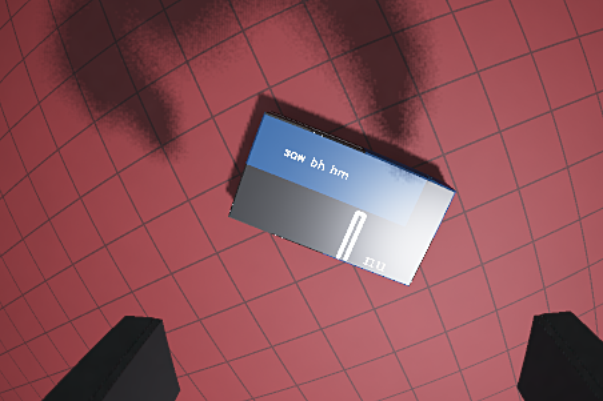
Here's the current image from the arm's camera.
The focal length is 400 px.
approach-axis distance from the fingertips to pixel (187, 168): 11.1 cm
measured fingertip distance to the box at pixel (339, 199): 9.3 cm
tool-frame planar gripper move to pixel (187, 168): 8.0 cm left / 3.0 cm up
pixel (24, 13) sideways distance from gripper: 18.8 cm left
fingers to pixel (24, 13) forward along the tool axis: 11.1 cm
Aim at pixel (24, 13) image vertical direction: up
